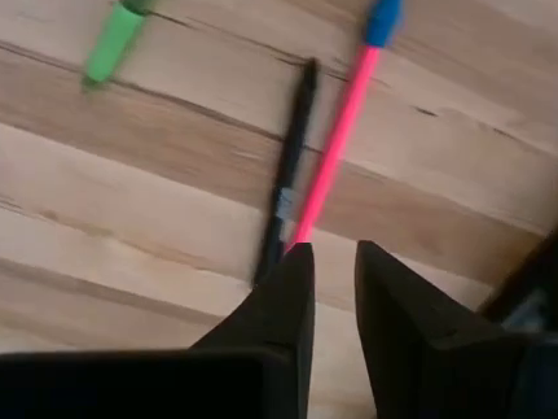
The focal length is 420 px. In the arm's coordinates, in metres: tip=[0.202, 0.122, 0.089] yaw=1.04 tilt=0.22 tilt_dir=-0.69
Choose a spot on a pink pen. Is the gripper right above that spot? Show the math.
Pink pen: pixel (342, 127)
Where the gripper would land: (322, 103)
Error right in the picture ≈ 0.009 m
Error up in the picture ≈ -0.010 m
Picture right, in the arm's axes = (cos(yaw), sin(yaw)) = (cos(1.04), sin(1.04)) = (0.506, 0.862)
Picture up, in the arm's axes = (-sin(yaw), cos(yaw)) = (-0.862, 0.506)
Move = error right · picture right + error up · picture up = 0.009 · (0.506, 0.862) + (-0.010) · (-0.862, 0.506) = (0.013, 0.003) m
Goal = tip + move = (0.202, 0.122) + (0.013, 0.003) = (0.215, 0.125) m
Distance to move = √(0.013² + 0.003²) = 0.013 m
Lined up (within 0.02 m)? 0.013 < 0.02, so yes
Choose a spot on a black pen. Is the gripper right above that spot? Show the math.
Black pen: pixel (290, 165)
Where the gripper would land: (322, 103)
Error right in the picture ≈ -0.015 m
Error up in the picture ≈ -0.031 m
Picture right, in the arm's axes = (cos(yaw), sin(yaw)) = (cos(1.04), sin(1.04)) = (0.506, 0.862)
Picture up, in the arm's axes = (-sin(yaw), cos(yaw)) = (-0.862, 0.506)
Move = error right · picture right + error up · picture up = -0.015 · (0.506, 0.862) + (-0.031) · (-0.862, 0.506) = (0.019, -0.029) m
Goal = tip + move = (0.202, 0.122) + (0.019, -0.029) = (0.221, 0.093) m
Distance to move = √(0.019² + (-0.029)²) = 0.035 m
Lined up (within 0.02 m)? 0.035 ≥ 0.02, so no
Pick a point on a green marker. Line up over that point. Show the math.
Green marker: pixel (122, 23)
Where the gripper would land: (322, 103)
Error right in the picture ≈ -0.083 m
Error up in the picture ≈ 0.037 m
Picture right, in the arm's axes = (cos(yaw), sin(yaw)) = (cos(1.04), sin(1.04)) = (0.506, 0.862)
Picture up, in the arm's axes = (-sin(yaw), cos(yaw)) = (-0.862, 0.506)
Move = error right · picture right + error up · picture up = -0.083 · (0.506, 0.862) + 0.037 · (-0.862, 0.506) = (-0.074, -0.053) m
Goal = tip + move = (0.202, 0.122) + (-0.074, -0.053) = (0.128, 0.069) m
Distance to move = √((-0.074)² + (-0.053)²) = 0.091 m
Lined up already (within 0.02 m)? 0.091 ≥ 0.02, so no
